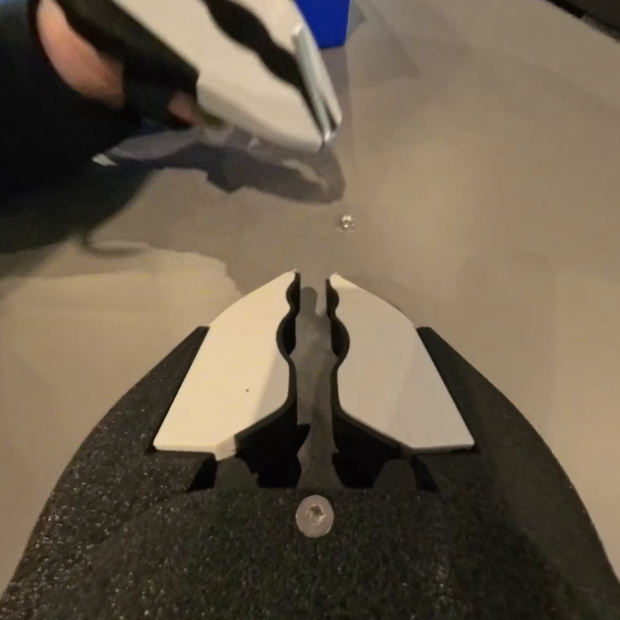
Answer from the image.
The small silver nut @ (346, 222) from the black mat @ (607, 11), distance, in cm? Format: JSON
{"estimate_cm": 37.0}
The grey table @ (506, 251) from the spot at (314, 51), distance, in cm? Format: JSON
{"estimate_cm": 15.1}
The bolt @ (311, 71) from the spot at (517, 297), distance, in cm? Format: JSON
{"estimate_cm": 15.5}
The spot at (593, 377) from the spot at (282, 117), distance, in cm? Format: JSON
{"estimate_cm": 19.2}
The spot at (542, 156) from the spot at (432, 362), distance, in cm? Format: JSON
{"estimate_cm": 22.8}
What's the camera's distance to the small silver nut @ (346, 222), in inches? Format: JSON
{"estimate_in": 8.0}
